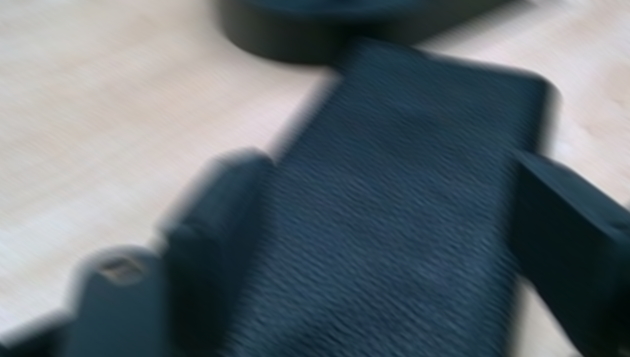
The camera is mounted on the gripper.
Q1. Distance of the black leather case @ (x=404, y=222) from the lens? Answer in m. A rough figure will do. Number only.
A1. 0.14

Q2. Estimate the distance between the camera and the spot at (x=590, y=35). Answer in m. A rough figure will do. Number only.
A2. 0.24

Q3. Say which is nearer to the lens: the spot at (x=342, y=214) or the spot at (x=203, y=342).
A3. spot at (x=203, y=342)

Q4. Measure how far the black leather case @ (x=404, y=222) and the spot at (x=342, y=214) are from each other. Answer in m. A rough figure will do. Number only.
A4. 0.02

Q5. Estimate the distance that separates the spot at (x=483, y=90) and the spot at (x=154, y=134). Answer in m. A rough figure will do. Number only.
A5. 0.15

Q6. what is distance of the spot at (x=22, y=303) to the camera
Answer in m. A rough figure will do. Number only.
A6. 0.15

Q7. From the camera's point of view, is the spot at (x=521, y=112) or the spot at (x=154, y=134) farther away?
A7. spot at (x=154, y=134)

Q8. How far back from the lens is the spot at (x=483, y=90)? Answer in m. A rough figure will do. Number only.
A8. 0.19

